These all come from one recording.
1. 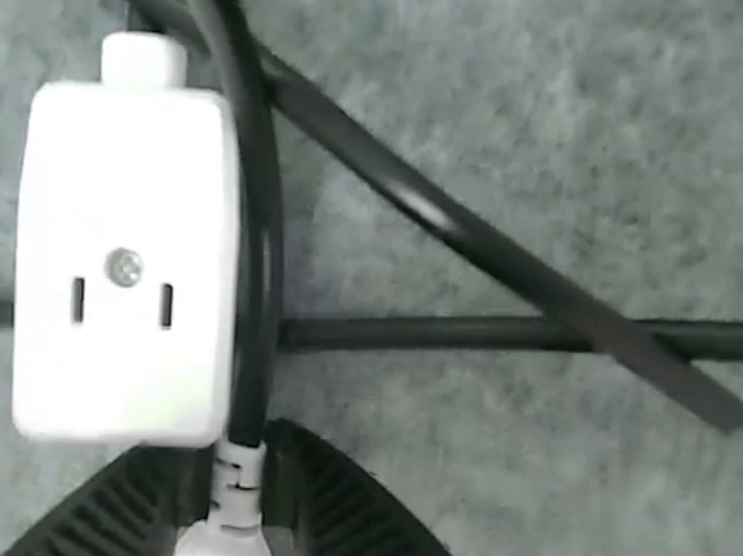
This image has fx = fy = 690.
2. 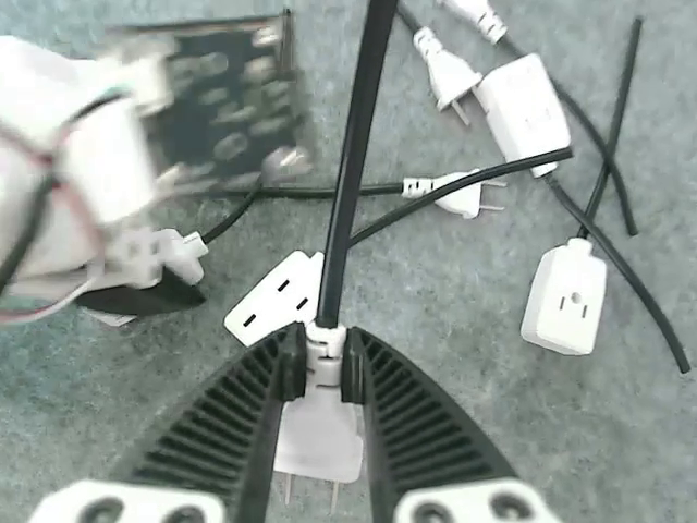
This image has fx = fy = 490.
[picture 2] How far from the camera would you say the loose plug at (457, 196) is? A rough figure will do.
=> 245 millimetres.
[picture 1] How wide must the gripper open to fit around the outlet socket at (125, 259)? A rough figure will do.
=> 30 millimetres.
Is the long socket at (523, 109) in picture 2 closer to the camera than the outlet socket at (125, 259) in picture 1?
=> No.
